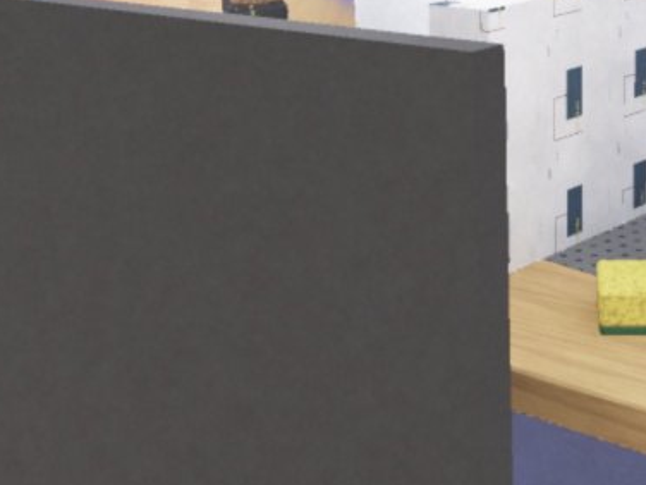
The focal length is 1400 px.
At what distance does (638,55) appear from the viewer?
1.082m

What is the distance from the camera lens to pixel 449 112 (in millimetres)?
554

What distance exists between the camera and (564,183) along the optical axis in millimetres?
1041

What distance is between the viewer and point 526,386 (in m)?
0.842

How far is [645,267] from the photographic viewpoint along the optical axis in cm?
91.8

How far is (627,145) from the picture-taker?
1.094 metres

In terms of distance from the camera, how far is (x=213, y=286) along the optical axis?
0.698 meters

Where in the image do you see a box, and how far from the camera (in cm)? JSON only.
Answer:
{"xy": [595, 95], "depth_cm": 105.0}

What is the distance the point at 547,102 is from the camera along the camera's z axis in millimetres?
1008
